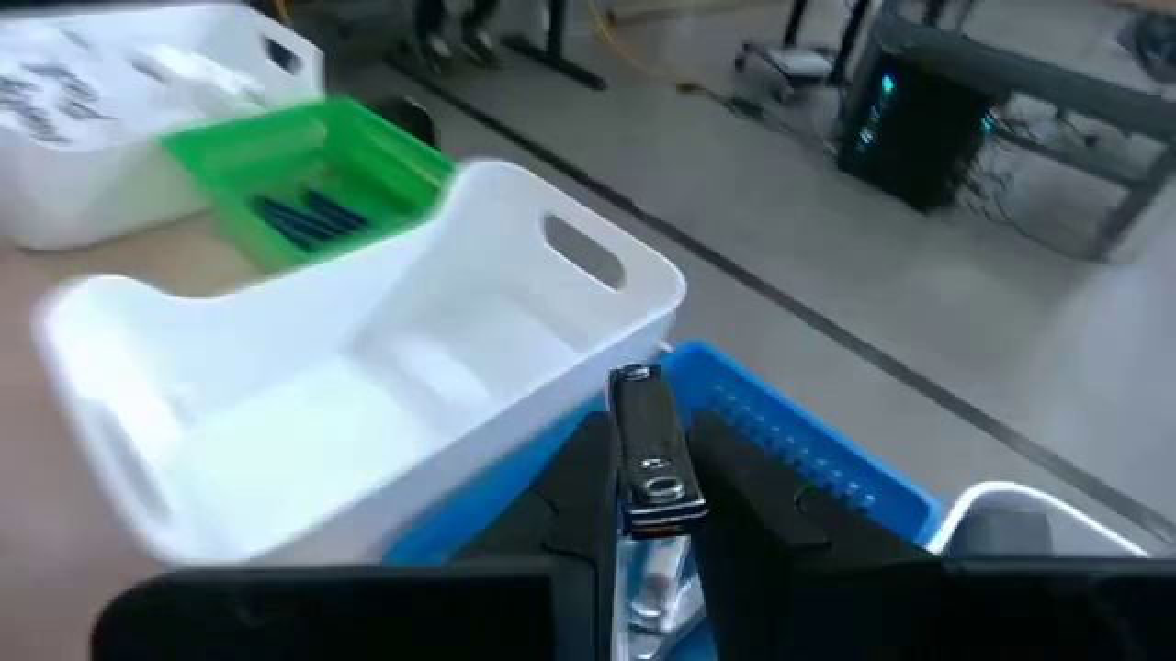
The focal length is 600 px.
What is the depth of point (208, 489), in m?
0.233
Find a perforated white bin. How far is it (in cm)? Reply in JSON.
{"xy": [287, 406], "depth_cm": 26.7}
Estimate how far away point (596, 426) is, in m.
0.097
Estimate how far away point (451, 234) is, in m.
0.307
